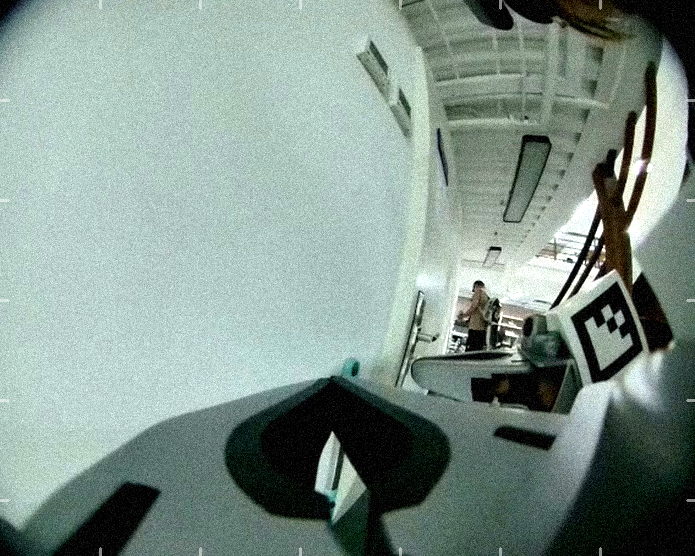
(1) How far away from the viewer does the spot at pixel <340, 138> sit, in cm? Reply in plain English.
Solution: The estimated depth of the spot at pixel <340, 138> from the camera is 17.2 cm.
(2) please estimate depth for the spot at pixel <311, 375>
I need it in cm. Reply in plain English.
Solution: The spot at pixel <311, 375> appears at a camera distance of 18.0 cm.
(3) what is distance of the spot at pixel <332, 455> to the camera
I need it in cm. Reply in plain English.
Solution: The scene depth at the spot at pixel <332, 455> is 24.6 cm.
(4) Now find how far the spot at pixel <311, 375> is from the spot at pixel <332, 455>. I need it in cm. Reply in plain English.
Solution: A straight line from the spot at pixel <332, 455> to the spot at pixel <311, 375> would be 22.0 cm long.
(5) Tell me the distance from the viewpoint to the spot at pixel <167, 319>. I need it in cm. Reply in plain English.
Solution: From the viewpoint of this photo, the spot at pixel <167, 319> is 7.2 cm away.
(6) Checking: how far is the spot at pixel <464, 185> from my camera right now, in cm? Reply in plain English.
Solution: The camera is separated from the spot at pixel <464, 185> by 196.2 cm.
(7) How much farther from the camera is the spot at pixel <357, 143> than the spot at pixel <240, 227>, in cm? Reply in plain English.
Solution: The spot at pixel <357, 143> sits deeper in the scene than the spot at pixel <240, 227>, by 9.4 cm.
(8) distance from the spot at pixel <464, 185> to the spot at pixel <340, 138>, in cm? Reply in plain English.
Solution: As the crow flies, the spot at pixel <464, 185> to the spot at pixel <340, 138> is 250.4 cm.
